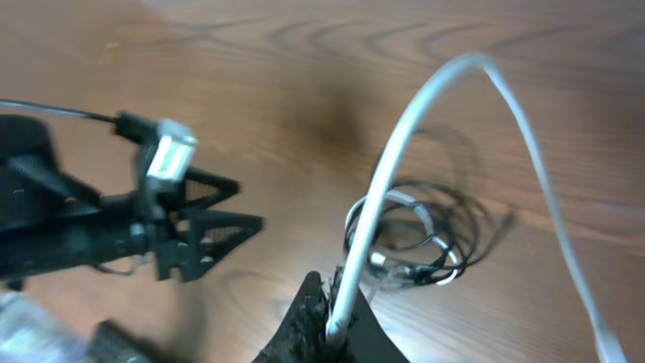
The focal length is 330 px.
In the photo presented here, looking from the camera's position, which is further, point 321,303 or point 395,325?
point 395,325

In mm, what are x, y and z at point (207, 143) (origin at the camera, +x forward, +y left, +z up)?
(652, 224, 72)

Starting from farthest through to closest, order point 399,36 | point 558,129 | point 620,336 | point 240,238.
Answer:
1. point 399,36
2. point 558,129
3. point 620,336
4. point 240,238

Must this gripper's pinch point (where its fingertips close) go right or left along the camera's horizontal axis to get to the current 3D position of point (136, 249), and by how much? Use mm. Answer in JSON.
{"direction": "left", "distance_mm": 156}

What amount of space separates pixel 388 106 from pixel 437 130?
8.7 centimetres

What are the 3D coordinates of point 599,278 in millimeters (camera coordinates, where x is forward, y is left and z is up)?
(372, -321, -113)

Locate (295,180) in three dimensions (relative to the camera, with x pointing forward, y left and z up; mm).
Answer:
(555, 40, -2)

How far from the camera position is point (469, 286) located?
420 millimetres

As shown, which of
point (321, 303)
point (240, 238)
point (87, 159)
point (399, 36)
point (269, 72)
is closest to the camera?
point (321, 303)

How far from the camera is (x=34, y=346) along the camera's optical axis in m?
0.71

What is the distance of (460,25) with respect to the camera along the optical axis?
1.655 feet

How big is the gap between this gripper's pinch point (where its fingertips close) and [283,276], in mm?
449

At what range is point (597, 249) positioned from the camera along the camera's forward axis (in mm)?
378

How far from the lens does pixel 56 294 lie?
723mm

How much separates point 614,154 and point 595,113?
57mm

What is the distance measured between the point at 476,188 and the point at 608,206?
0.14 m

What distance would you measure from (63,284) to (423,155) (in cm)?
80.8

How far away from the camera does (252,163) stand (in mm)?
597

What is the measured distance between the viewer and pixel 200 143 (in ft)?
2.16

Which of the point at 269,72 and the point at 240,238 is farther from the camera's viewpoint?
the point at 269,72

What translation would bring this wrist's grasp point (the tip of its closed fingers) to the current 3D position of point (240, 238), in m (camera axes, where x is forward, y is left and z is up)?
(0.218, 0.075, -0.021)

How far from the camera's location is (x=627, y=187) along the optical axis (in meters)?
0.38

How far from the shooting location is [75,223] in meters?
0.26

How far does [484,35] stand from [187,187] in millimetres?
469

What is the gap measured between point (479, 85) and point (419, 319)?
0.34m

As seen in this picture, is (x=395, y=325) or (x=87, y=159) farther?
(x=87, y=159)

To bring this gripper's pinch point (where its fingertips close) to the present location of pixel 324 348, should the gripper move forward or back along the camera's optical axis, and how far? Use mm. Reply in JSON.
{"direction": "back", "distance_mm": 35}
